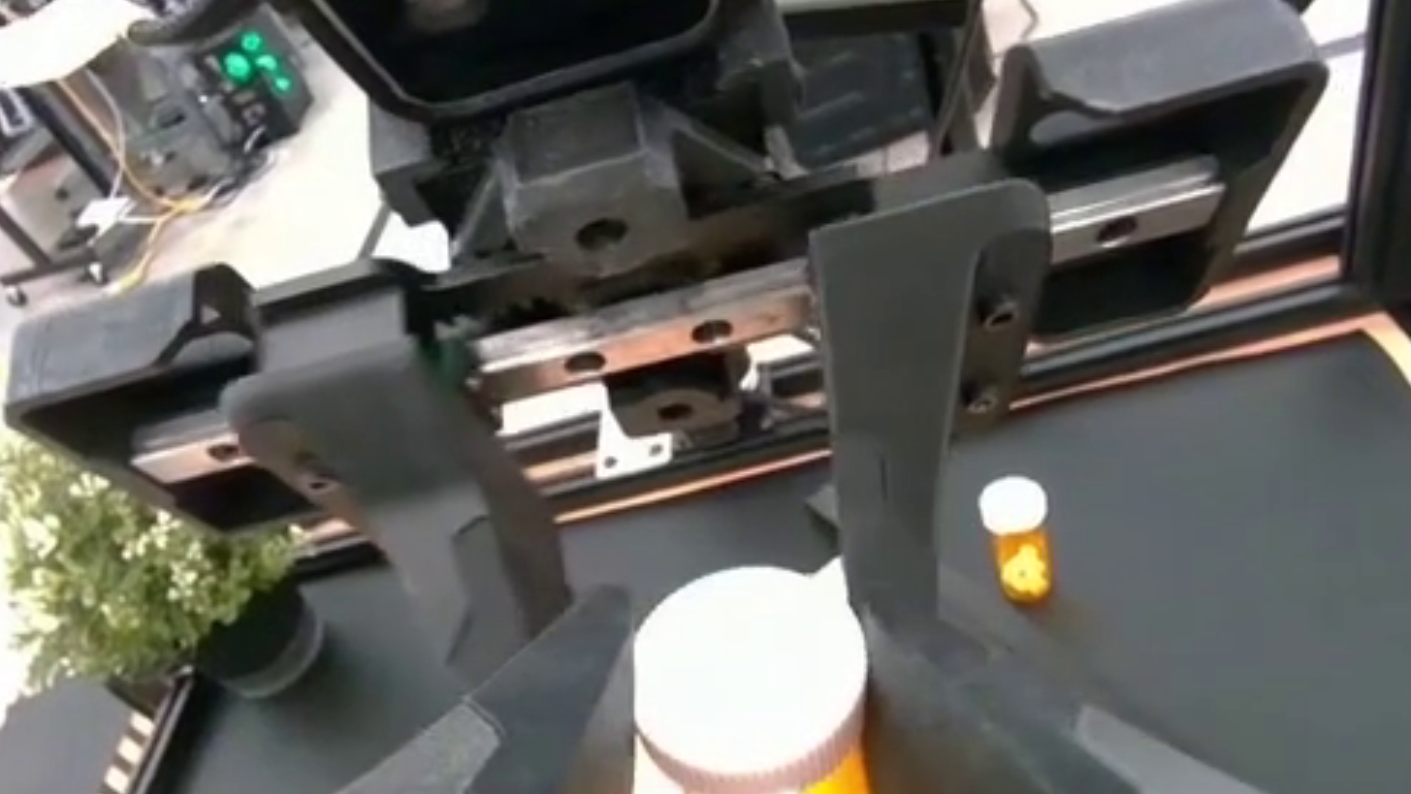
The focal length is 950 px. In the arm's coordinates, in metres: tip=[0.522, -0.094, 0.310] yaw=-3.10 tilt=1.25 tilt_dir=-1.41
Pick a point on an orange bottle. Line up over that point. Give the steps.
Orange bottle: at (763, 746)
Where the gripper would land: (752, 642)
Error right in the picture ≈ 0.002 m
Error up in the picture ≈ -0.020 m
Picture right, in the arm's axes = (cos(yaw), sin(yaw)) = (cos(-3.10), sin(-3.10)) = (-0.999, -0.042)
Picture up, in the arm's axes = (-sin(yaw), cos(yaw)) = (0.042, -0.999)
Move = error right × picture right + error up × picture up = 0.002 × (-0.999, -0.042) + (-0.020) × (0.042, -0.999) = (-0.003, 0.020) m
Goal = tip + move = (0.522, -0.094) + (-0.003, 0.020) = (0.519, -0.074) m
Distance to move = √((-0.003)² + 0.020²) = 0.02022 m
Lined up to begin with (within 0.02 m)? 0.02022 ≥ 0.02, so no
